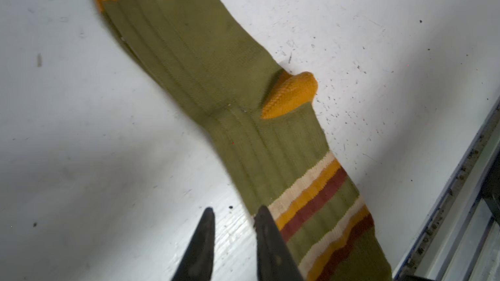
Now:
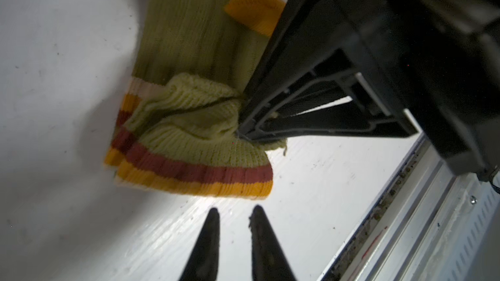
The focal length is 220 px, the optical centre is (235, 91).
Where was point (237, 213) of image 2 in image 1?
hidden
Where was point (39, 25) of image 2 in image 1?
[123, 101]
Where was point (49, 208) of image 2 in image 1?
[118, 253]
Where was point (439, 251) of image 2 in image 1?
out of view
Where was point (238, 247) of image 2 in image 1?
out of view
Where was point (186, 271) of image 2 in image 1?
on the gripper
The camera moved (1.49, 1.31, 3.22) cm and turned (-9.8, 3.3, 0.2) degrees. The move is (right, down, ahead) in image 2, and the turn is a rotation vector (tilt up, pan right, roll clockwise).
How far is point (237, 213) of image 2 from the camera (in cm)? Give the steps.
Match in image 1: hidden, so can't triangulate
Depth by eye ≈ 15.1 cm
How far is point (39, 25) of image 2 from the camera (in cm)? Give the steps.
Match in image 1: (123, 101)
Lens distortion: small
Corrected for the turn = (123, 101) rotated by (9.8, -3.3, -0.2) degrees = (106, 63)
Parallax in x = 106 - 39 = 67 px
Pixels from centre = 106 - 235 = -129 px
Depth = (focal length · move right - pixels from centre · move ahead) / parallax = (220 · 1.49 - (-129) · 3.22) / 67 = (327.8 - (-415.38)) / 67 = 743.18 / 67 = 11.1 cm
